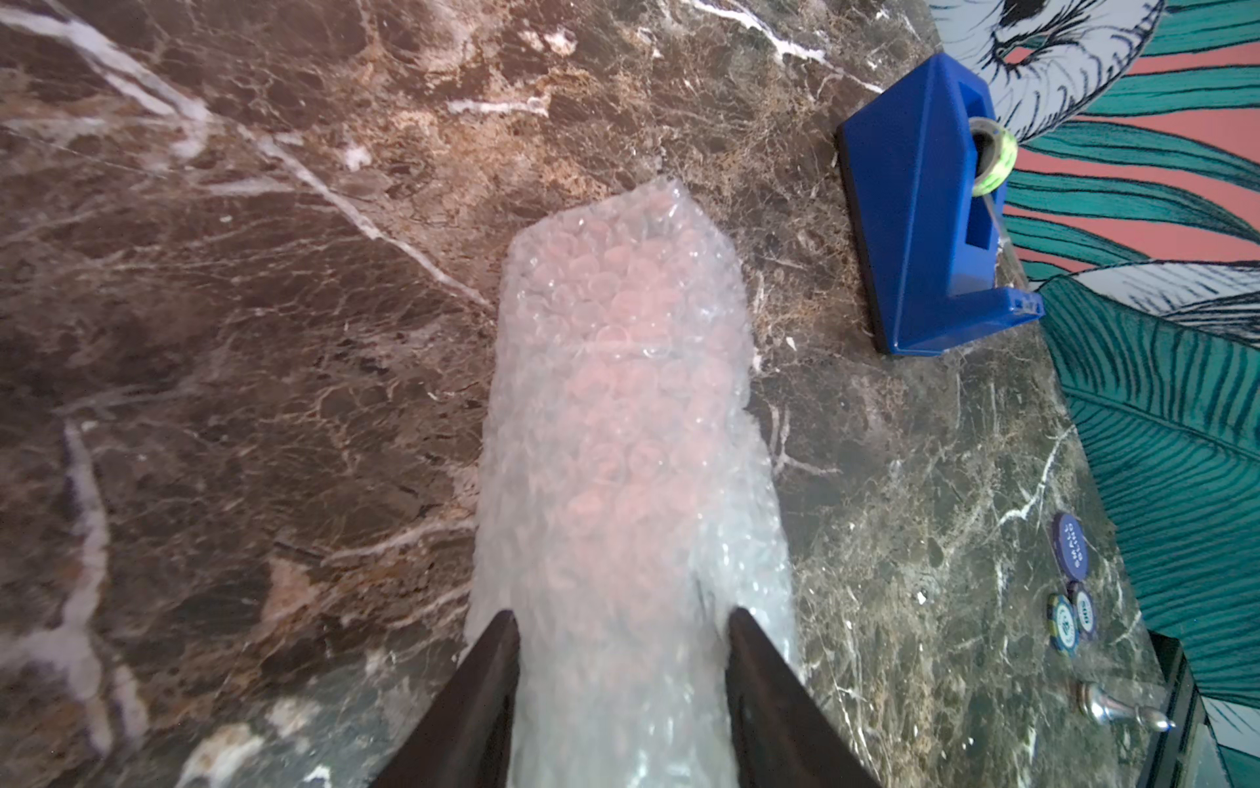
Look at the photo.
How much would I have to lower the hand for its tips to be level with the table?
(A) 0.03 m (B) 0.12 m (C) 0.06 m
C

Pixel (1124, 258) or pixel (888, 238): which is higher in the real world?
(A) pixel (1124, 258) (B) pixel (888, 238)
A

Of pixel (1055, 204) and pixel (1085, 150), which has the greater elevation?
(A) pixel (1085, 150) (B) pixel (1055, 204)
A

